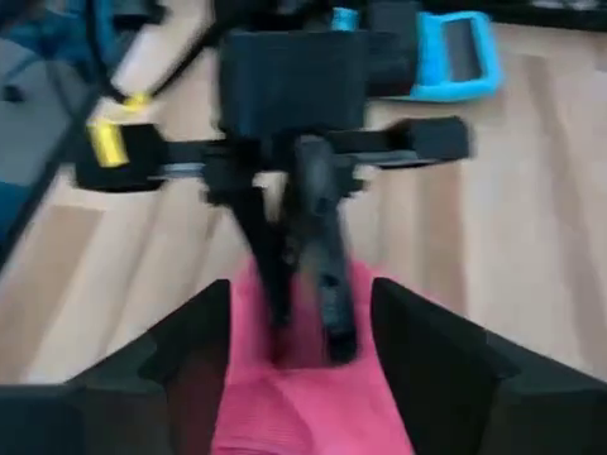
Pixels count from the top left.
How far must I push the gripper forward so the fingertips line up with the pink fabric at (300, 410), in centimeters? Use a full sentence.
Moving straight along its axis, the tool tip reaches the level of the pink fabric at (300, 410) after 8 cm.
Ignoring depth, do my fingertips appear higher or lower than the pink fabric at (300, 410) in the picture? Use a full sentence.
In the picture, the fingertips appear higher than the pink fabric at (300, 410).
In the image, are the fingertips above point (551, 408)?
Yes.
